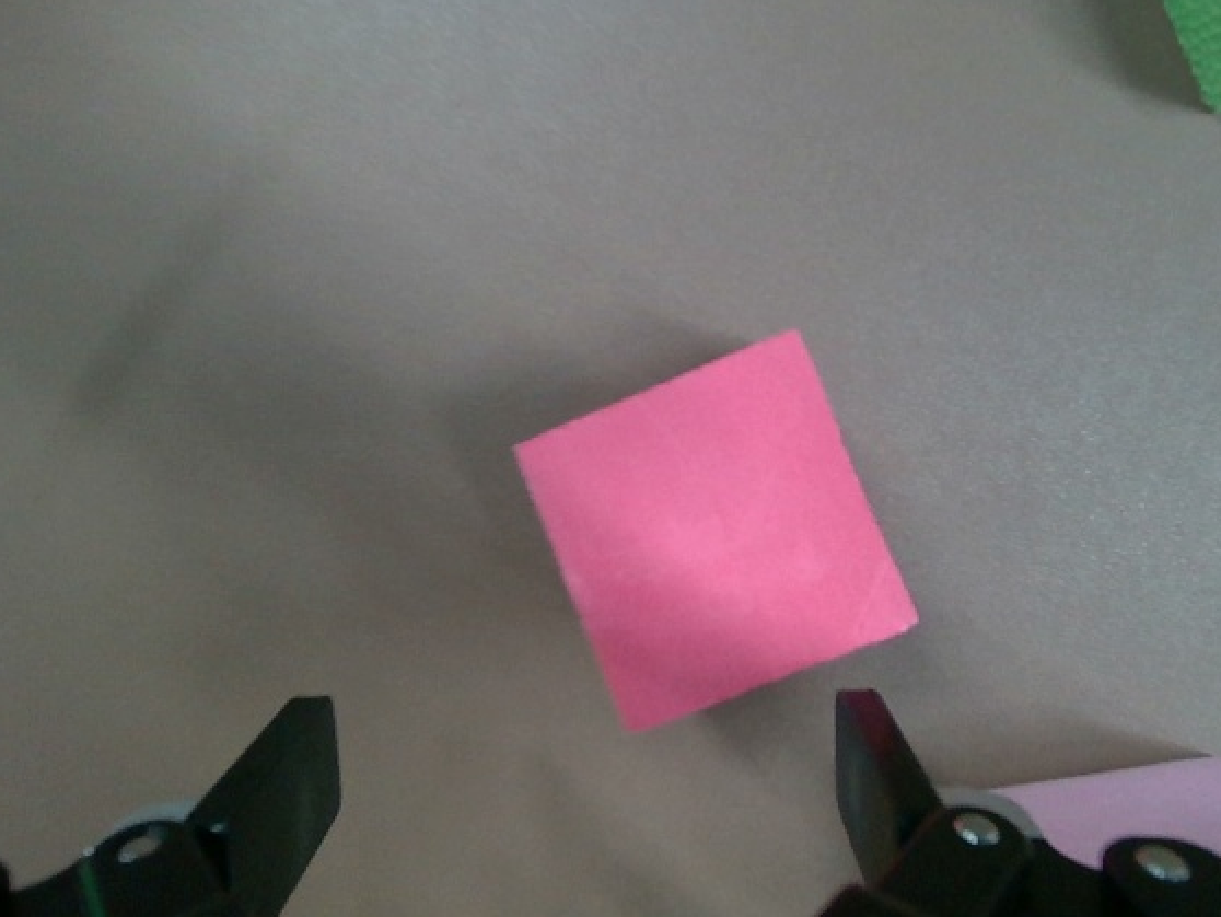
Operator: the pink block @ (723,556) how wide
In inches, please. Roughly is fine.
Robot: 2 inches
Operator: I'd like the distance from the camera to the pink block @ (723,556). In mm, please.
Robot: 152 millimetres
